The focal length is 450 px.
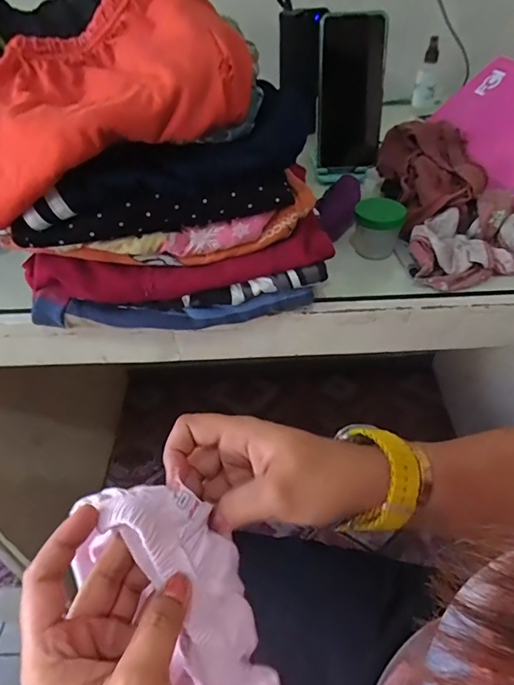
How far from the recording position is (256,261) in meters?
0.37

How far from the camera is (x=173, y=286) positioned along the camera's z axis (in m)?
0.36

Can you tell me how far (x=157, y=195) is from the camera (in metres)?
0.32

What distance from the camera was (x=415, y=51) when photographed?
79.3 centimetres

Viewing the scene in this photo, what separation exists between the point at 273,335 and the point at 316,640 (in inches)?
11.92

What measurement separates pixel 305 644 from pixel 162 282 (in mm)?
371

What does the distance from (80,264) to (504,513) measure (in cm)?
35.1

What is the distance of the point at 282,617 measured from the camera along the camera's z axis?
1.414 feet

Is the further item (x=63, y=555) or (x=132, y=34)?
(x=132, y=34)

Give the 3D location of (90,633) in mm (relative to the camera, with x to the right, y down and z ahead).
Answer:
(-84, 147, 225)

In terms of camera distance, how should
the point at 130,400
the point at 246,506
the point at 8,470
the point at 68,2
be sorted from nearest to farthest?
the point at 246,506 → the point at 68,2 → the point at 8,470 → the point at 130,400

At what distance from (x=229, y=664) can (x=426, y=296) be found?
0.33 meters

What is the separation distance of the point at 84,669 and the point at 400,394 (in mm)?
1113

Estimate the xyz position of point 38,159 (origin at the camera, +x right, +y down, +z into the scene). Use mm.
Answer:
(-132, -111, 275)

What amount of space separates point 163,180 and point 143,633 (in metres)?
0.27

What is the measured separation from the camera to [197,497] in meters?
0.27

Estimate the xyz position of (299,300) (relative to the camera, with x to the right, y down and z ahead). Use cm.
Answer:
(3.9, -3.8, 40.0)

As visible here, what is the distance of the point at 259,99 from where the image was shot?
0.30 meters

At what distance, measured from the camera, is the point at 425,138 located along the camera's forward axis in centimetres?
52.2

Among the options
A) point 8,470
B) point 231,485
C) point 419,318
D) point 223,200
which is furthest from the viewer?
point 8,470

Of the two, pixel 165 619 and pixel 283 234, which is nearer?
pixel 165 619

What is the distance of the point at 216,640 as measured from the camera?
25.2 cm
